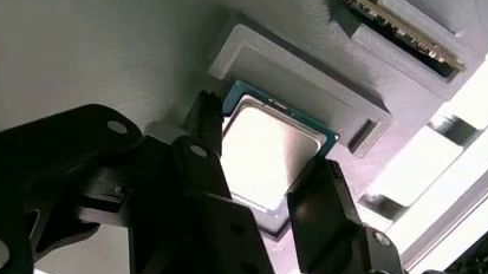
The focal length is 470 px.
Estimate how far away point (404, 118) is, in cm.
15.9
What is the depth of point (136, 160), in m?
0.112
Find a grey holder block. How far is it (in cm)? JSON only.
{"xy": [252, 54], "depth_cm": 13.7}
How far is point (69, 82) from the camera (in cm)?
15.4
